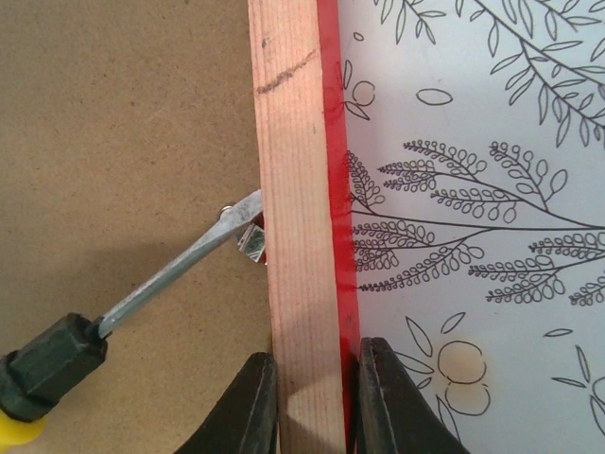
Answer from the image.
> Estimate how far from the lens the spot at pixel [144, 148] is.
11.3 centimetres
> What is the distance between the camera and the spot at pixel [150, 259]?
11.2 centimetres
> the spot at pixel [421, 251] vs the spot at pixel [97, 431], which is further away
the spot at pixel [97, 431]
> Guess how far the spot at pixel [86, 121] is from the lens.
11.7 centimetres
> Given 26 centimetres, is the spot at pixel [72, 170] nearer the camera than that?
yes
